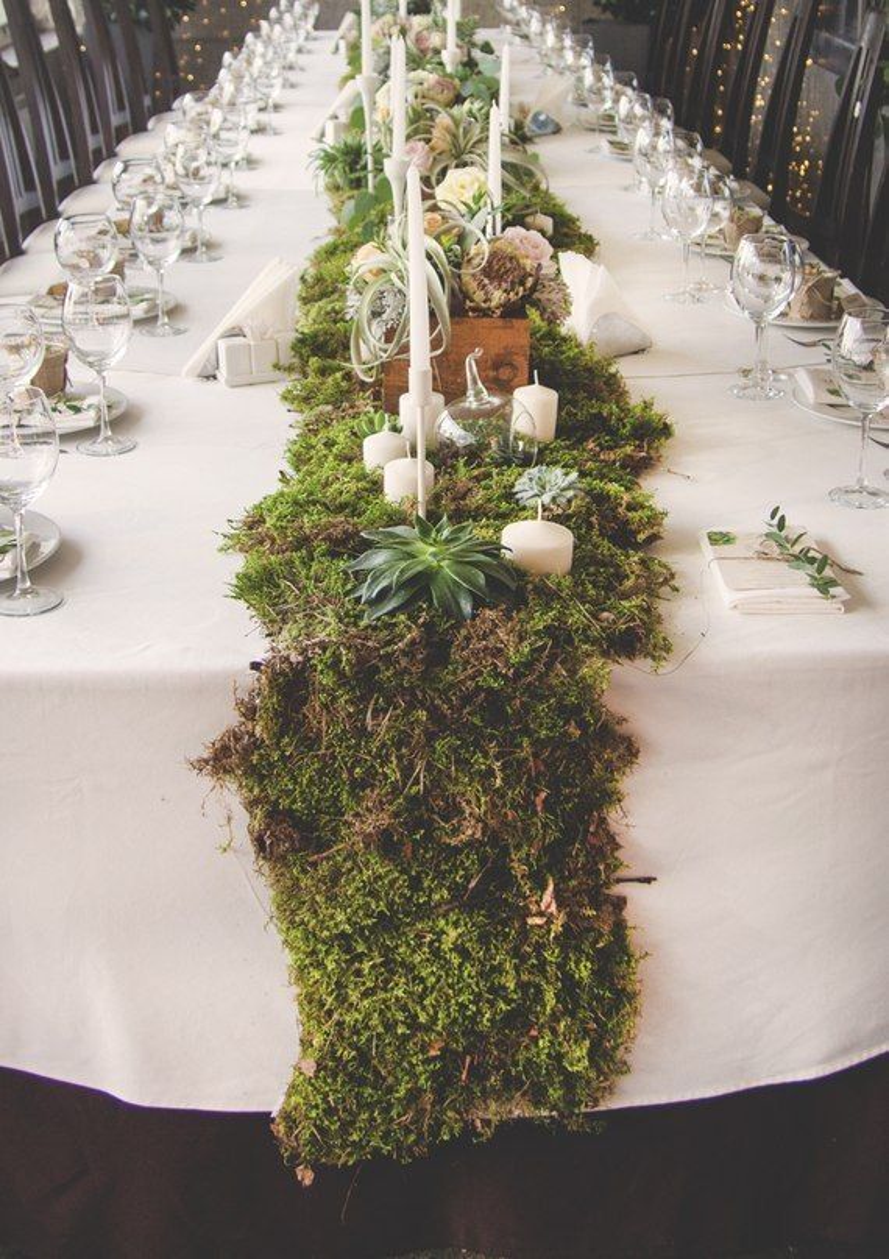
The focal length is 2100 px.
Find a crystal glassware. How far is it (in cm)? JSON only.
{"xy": [99, 347], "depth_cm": 215.6}
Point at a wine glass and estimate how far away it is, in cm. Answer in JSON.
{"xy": [863, 389], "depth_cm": 201.9}
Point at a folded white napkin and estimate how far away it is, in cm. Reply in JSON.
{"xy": [761, 578], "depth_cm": 184.7}
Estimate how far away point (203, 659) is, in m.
1.76
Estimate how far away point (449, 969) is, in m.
1.76
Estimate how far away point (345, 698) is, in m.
1.70
